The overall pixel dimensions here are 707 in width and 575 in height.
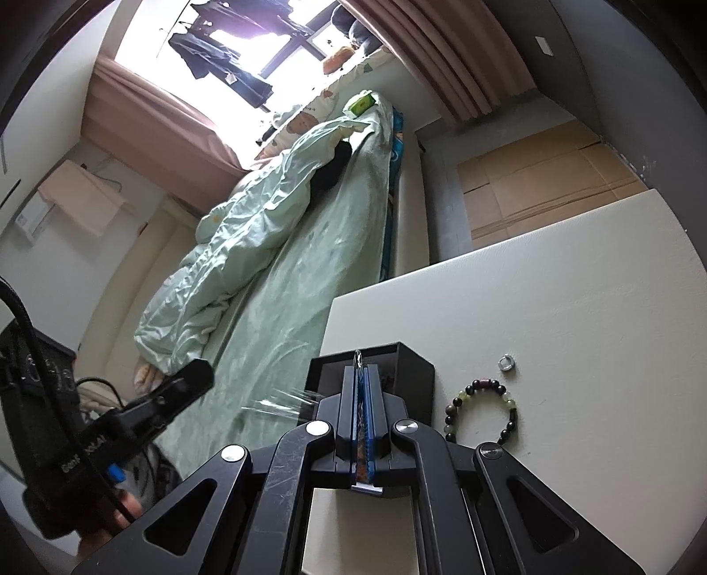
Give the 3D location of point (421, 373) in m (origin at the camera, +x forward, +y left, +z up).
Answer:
(0.208, -0.051, -0.054)

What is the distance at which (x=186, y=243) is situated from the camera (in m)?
2.018

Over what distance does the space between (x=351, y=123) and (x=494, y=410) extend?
2.496 ft

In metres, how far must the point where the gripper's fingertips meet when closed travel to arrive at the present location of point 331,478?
0.064

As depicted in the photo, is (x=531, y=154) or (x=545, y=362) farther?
(x=531, y=154)

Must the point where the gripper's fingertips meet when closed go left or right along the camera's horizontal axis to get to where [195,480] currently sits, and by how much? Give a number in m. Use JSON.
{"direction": "left", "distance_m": 0.045}

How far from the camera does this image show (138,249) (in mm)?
1701

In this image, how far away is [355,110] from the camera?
0.952 meters

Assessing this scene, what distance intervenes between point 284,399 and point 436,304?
0.240m

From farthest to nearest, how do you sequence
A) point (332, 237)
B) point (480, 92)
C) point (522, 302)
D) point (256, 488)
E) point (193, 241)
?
point (193, 241)
point (480, 92)
point (332, 237)
point (522, 302)
point (256, 488)

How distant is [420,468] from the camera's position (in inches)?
2.42

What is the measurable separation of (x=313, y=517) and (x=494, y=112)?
1723 millimetres

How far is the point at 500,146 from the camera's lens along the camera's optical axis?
3.086 ft

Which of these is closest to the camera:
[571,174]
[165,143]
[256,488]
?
[256,488]

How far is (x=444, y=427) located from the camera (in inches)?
7.57

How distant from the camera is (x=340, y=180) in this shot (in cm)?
67.1

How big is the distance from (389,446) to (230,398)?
19.05 inches

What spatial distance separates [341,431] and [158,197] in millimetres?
2778

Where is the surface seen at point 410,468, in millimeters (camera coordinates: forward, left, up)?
(67, -15, -47)

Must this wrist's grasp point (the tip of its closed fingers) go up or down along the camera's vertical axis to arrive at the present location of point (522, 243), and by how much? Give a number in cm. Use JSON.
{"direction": "up", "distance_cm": 9.5}

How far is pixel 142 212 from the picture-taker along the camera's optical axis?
176.1 centimetres

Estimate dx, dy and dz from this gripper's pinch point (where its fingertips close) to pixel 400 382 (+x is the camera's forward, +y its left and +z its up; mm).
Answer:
(55, -29, -17)

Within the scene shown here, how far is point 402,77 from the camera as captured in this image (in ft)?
3.504

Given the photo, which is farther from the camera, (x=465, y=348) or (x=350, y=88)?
(x=350, y=88)

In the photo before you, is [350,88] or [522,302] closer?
[522,302]

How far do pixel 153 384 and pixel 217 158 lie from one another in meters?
1.441

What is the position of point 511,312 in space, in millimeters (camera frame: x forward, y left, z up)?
(201, -128, -6)
